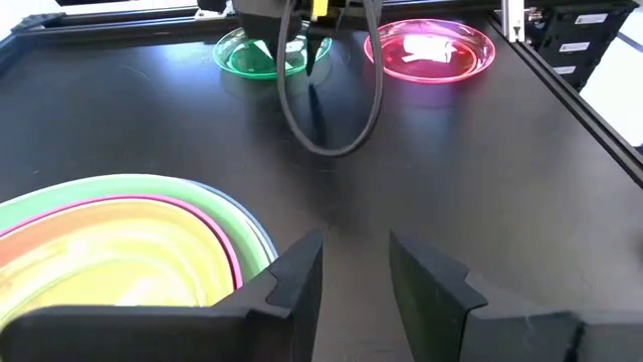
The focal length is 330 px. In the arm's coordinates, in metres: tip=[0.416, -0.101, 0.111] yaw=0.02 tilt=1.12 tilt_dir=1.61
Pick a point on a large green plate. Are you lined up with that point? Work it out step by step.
Large green plate: at (72, 191)
Going straight down, the gripper lands at: (349, 352)
Gap right in the picture: about -0.195 m
Gap up in the picture: about 0.096 m
Picture right, in the arm's axes = (cos(yaw), sin(yaw)) = (cos(0.02), sin(0.02)) = (1.000, 0.020)
Picture up, in the arm's axes = (-sin(yaw), cos(yaw)) = (-0.020, 1.000)
Move = gap right * picture right + gap up * picture up = -0.195 * (1.000, 0.020) + 0.096 * (-0.020, 1.000) = (-0.197, 0.092) m
Goal = tip + move = (0.416, -0.101) + (-0.197, 0.092) = (0.219, -0.009) m
Length of the move = sqrt((-0.197)^2 + 0.092^2) = 0.217 m
Lined up (within 0.02 m)? 0.217 >= 0.02, so no
